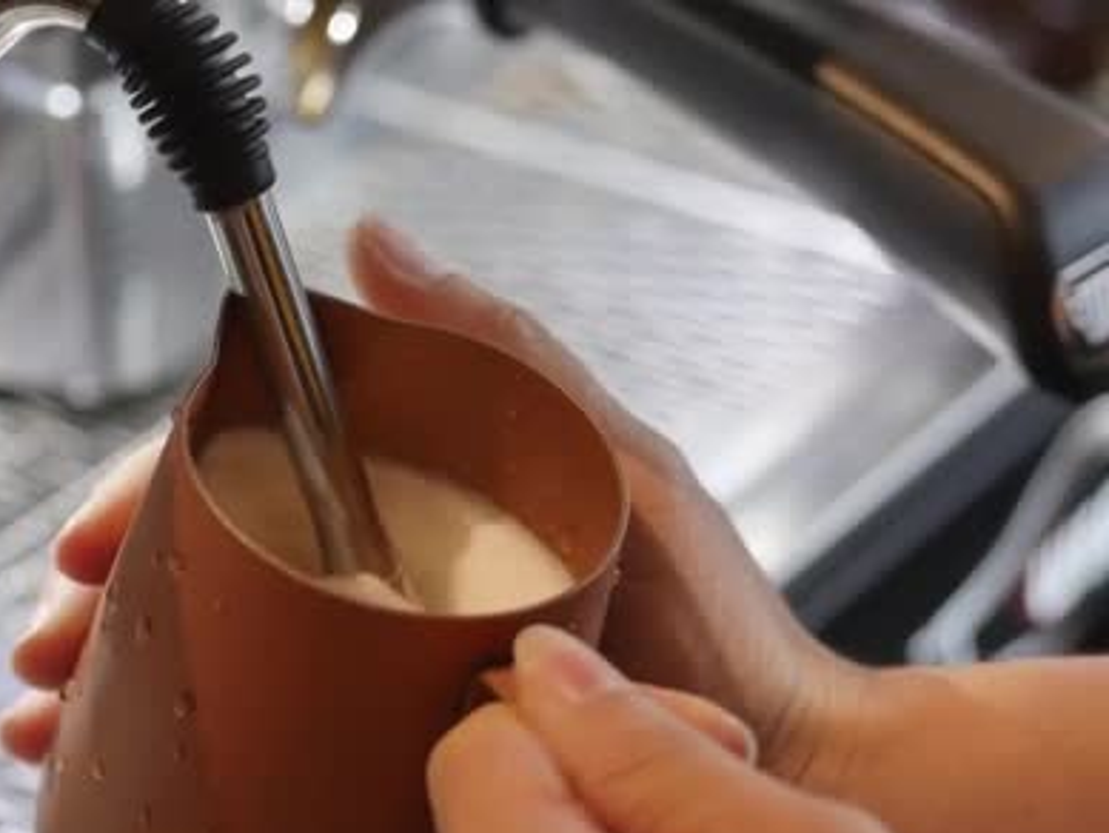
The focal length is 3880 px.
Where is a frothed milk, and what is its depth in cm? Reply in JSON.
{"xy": [411, 514], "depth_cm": 74.7}
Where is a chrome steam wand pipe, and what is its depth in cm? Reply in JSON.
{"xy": [306, 395], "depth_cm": 72.1}
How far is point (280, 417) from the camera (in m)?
0.726
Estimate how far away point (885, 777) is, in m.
0.878
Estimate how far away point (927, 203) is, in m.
0.913
